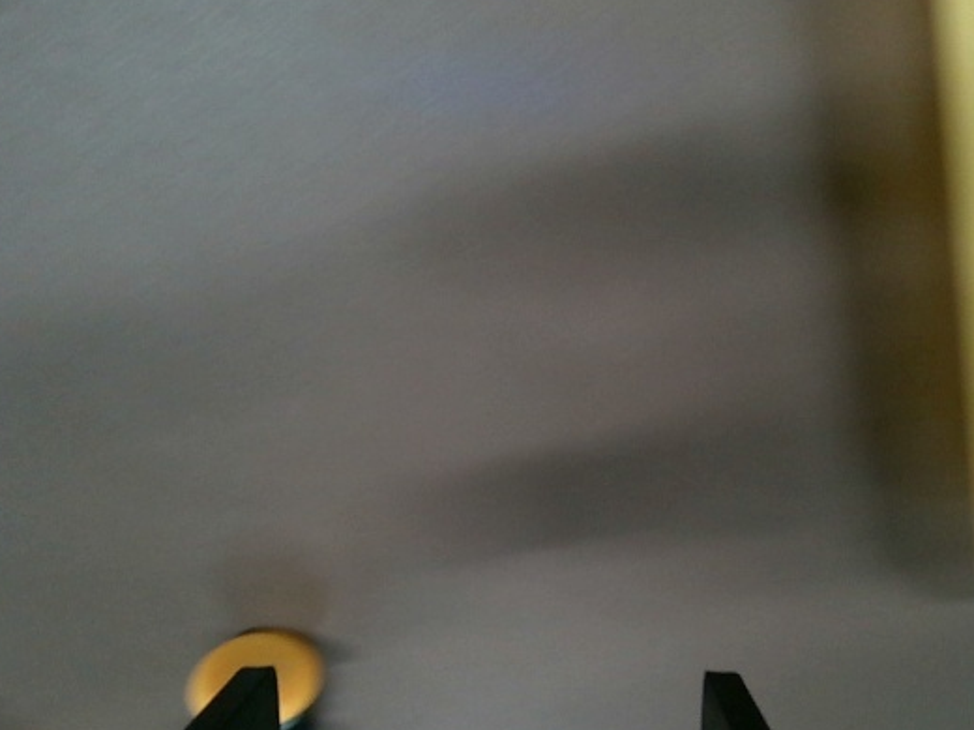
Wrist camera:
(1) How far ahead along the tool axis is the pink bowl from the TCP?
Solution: Not in the image.
(2) Camera view: the yellow cap near (295, 657) left or right of the gripper?
Solution: Left.
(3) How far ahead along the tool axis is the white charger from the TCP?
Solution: White charger not found.
